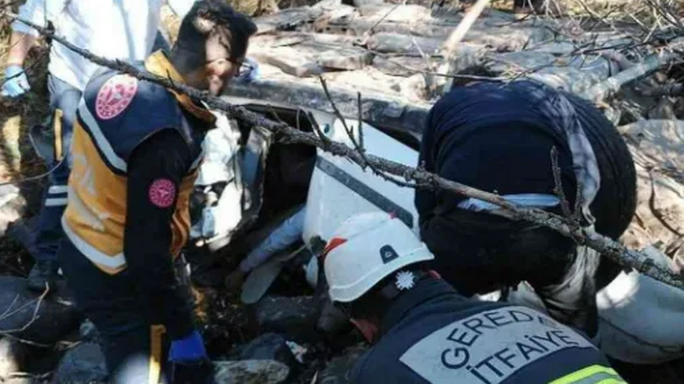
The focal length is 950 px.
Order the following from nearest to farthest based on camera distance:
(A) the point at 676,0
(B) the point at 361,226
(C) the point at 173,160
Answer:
(B) the point at 361,226 → (C) the point at 173,160 → (A) the point at 676,0

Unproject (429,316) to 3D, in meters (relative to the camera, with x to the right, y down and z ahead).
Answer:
(0.18, 0.25, 1.92)

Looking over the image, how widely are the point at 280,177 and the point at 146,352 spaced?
158cm

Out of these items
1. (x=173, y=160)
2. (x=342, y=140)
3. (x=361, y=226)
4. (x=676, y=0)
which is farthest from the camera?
(x=342, y=140)

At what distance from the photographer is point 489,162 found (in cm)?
276

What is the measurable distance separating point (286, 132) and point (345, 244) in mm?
411

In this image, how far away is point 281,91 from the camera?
414cm

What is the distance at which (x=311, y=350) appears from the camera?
394 cm

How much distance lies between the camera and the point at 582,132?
2.93 meters

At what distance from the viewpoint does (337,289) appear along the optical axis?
214 centimetres

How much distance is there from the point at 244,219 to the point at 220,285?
362mm

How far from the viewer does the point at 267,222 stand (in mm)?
4442

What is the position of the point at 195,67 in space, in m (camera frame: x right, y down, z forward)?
(-0.44, -0.37, 2.85)

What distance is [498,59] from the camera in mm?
4188

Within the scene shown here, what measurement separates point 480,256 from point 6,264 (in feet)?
9.32

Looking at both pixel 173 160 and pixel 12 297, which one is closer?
pixel 173 160

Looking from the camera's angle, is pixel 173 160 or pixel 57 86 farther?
pixel 57 86

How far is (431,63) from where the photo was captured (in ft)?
14.0

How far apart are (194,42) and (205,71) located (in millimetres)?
90

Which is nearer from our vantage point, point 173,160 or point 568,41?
point 173,160

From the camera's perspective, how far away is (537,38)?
4.68 meters

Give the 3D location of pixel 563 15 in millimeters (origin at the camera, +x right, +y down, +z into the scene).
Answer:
(1096, -874, 4694)

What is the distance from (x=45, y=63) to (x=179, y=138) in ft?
13.2
